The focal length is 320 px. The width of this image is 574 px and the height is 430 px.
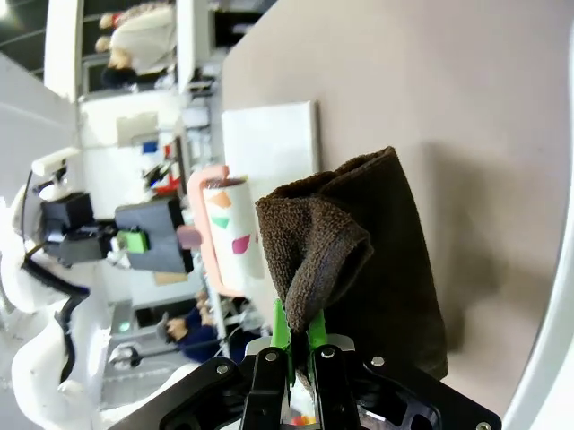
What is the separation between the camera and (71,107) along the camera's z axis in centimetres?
437.6

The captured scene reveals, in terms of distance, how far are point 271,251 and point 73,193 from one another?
0.38 metres

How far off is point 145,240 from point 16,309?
293.0 cm

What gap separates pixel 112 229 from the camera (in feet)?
1.17

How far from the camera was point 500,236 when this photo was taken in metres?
0.17

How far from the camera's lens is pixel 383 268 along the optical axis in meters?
0.16

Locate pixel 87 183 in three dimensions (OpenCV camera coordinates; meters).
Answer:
(-3.310, -0.634, 4.714)

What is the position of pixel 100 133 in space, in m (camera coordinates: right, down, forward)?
(-3.053, -1.435, 4.643)

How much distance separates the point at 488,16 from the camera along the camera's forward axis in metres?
0.14

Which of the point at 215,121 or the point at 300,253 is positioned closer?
the point at 300,253

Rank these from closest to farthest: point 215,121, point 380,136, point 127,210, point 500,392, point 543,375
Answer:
point 543,375 < point 500,392 < point 380,136 < point 127,210 < point 215,121

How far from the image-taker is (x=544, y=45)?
0.369ft

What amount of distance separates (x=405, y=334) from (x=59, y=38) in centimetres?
615.0

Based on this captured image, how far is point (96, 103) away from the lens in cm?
450.8

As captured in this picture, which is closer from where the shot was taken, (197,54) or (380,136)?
(380,136)

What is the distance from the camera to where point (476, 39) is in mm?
153

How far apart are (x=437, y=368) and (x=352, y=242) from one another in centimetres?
11.7

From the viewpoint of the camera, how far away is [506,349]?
167 millimetres

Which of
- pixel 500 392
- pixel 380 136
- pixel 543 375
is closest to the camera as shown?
pixel 543 375

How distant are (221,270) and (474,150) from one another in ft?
0.85

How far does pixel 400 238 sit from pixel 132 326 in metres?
5.86

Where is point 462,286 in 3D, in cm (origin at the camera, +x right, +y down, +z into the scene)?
(12.2, 4.5, 20.3)

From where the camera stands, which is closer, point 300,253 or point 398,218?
point 300,253
